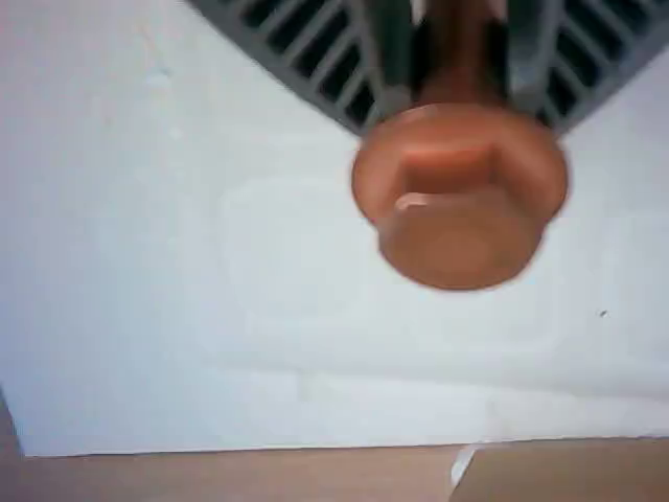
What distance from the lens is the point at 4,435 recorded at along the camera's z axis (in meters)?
0.246

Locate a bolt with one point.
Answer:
(460, 200)
